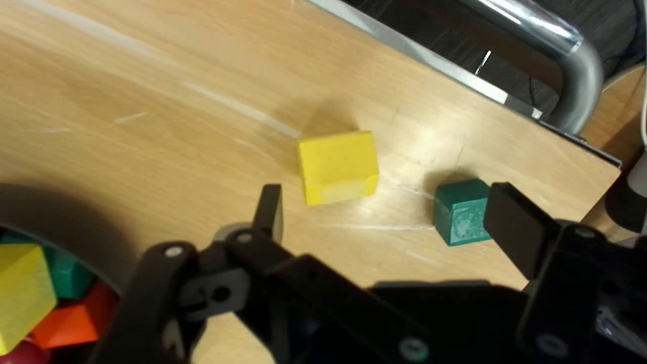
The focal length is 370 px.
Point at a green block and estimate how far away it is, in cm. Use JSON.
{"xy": [461, 212], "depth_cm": 23.3}
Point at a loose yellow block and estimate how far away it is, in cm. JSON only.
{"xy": [338, 167], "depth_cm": 19.4}
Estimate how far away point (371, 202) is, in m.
0.248
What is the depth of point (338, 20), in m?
0.194
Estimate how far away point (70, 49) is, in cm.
18.3
